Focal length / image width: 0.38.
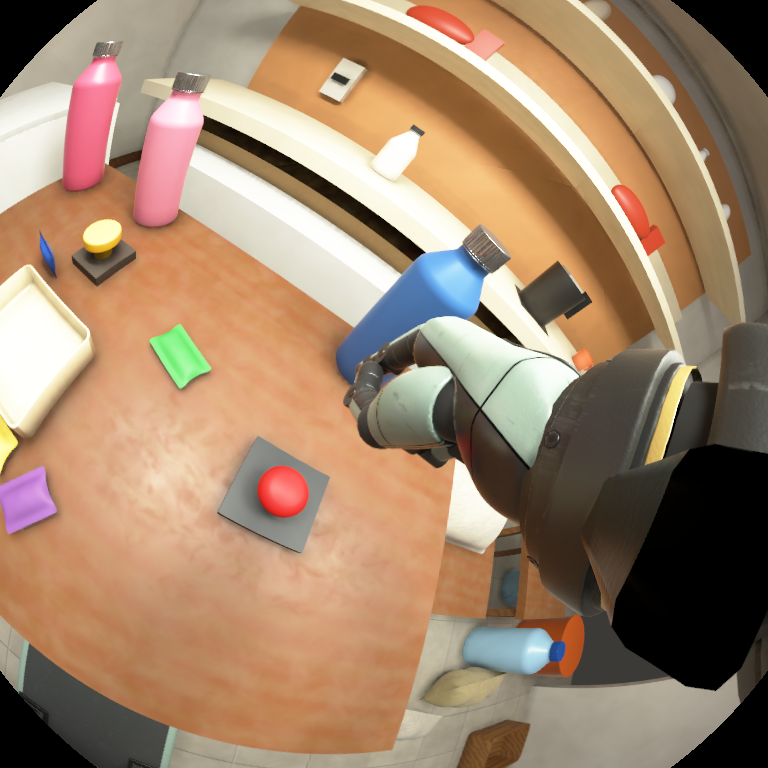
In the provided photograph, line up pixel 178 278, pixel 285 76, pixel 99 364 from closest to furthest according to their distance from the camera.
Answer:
pixel 99 364, pixel 178 278, pixel 285 76

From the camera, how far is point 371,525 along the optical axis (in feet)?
1.27

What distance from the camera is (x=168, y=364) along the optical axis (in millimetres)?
307

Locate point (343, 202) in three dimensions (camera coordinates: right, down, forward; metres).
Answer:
(-0.146, -0.655, 0.895)

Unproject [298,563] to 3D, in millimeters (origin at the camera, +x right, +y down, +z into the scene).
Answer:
(-107, 224, 301)

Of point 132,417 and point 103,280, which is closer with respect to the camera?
point 132,417

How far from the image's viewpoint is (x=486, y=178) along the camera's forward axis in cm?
109.2

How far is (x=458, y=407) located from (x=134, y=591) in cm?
37.0

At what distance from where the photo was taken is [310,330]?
0.50 meters

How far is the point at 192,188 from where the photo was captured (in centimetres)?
68.9

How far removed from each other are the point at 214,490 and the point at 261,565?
10.6 centimetres

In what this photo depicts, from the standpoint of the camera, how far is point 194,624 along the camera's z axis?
0.617ft

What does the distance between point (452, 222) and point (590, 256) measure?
0.87 metres

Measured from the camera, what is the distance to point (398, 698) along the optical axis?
244mm

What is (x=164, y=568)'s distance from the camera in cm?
20.4

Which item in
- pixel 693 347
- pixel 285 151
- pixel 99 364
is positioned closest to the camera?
pixel 99 364

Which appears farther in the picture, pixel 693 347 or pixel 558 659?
pixel 693 347

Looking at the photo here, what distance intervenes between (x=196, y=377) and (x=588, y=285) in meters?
1.82

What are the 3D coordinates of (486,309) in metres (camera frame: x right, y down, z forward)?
(0.444, -0.323, 1.169)

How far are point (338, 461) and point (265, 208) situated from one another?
2.619 feet

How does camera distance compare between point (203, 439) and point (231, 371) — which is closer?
point (203, 439)

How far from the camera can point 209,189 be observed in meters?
0.69

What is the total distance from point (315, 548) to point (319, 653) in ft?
0.49
